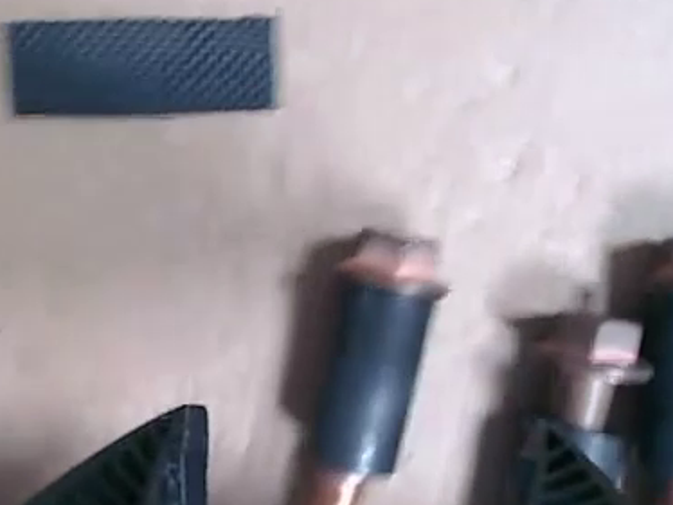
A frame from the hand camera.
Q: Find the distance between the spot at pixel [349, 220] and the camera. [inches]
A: 6.2
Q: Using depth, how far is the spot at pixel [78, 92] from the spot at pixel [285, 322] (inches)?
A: 2.3
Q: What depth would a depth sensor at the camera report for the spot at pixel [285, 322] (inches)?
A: 6.2
